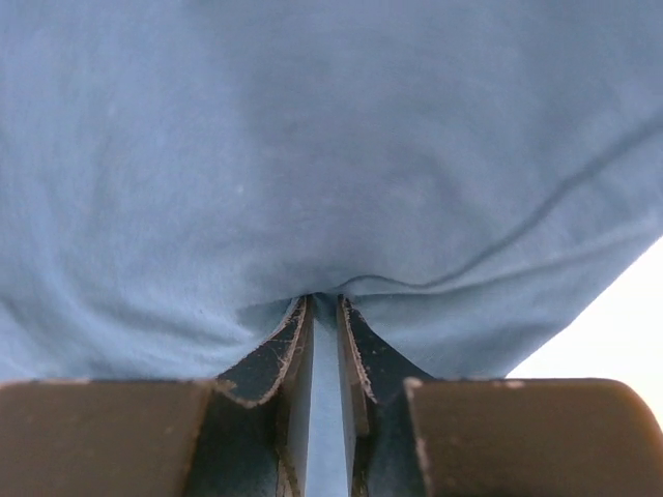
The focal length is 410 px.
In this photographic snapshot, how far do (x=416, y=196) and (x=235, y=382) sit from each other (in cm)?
8.7

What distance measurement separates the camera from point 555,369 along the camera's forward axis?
165mm

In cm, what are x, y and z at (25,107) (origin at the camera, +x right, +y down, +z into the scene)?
(-10.1, -4.7, 13.3)

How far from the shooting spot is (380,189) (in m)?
0.14

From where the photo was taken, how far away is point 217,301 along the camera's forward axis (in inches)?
5.54

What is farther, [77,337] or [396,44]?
[77,337]

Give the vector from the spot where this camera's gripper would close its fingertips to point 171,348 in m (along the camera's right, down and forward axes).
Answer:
(-0.057, 0.016, 0.002)

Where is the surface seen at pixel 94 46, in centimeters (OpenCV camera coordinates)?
(-7.4, -6.4, 12.7)

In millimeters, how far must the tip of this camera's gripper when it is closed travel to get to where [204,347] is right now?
47

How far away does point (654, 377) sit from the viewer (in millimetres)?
165

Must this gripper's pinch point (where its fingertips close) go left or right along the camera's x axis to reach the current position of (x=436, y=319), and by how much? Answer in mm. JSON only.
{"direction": "right", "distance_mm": 41}

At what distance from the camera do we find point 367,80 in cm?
12.7

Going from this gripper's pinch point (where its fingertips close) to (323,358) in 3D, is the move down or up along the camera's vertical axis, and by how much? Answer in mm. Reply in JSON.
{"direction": "down", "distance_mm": 21}

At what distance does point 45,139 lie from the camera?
0.14 metres

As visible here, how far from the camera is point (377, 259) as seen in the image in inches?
5.46

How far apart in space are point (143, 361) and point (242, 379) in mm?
98

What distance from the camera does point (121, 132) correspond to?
133 mm

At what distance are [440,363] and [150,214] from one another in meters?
0.12

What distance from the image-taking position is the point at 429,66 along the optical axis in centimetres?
12.6

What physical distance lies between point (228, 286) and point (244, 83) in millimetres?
67

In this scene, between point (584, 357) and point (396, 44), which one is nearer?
point (396, 44)

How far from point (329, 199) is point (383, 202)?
0.059 feet

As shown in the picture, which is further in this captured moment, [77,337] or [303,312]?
[77,337]

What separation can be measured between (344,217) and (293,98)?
1.64 inches

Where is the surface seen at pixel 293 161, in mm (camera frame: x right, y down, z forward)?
(-12, -29, 132)
